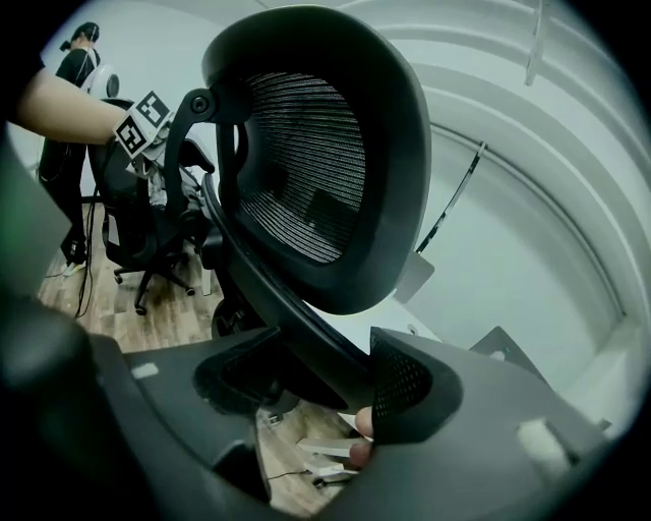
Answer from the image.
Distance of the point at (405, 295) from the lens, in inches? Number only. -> 26.4
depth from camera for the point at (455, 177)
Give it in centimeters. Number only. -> 68.0
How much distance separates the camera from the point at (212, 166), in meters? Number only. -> 0.241
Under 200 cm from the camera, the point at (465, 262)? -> yes
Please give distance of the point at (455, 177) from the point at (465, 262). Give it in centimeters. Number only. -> 49.5
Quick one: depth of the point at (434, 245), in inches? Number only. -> 31.8
